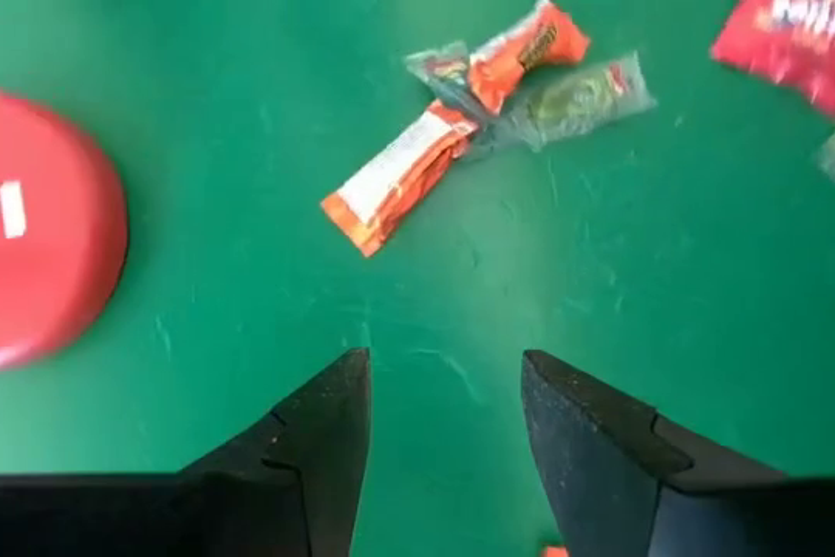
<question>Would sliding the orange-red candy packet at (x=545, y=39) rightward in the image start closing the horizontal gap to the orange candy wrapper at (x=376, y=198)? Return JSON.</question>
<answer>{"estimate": "no"}</answer>
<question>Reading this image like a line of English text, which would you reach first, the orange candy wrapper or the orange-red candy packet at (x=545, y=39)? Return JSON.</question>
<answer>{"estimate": "the orange candy wrapper"}</answer>
